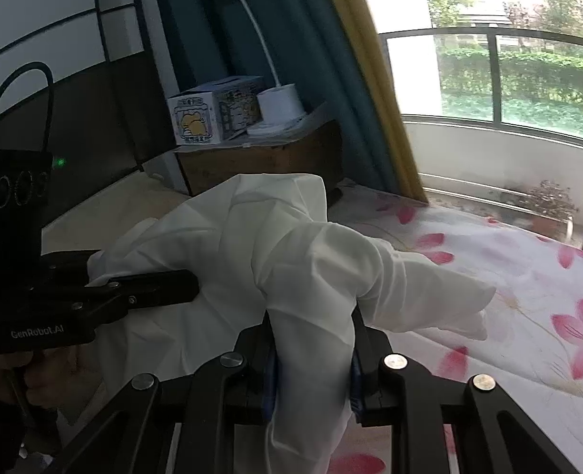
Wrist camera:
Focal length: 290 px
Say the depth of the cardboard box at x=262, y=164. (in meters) 0.423
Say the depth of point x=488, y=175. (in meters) 1.468
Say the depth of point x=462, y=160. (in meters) 1.568
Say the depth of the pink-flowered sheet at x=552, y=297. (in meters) 0.216
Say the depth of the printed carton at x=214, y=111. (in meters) 0.466
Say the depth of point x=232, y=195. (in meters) 0.147
